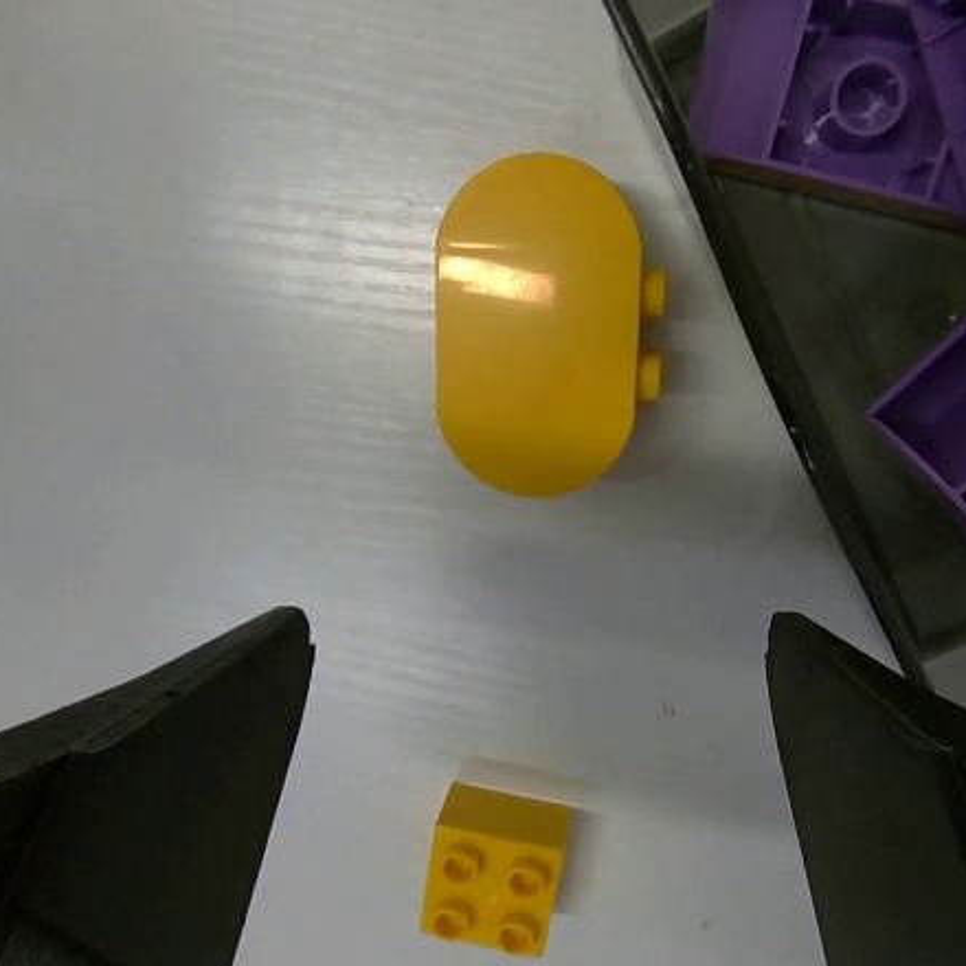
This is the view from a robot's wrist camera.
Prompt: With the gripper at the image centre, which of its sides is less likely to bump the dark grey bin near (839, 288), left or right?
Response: Left

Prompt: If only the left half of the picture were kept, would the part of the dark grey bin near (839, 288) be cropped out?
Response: Yes

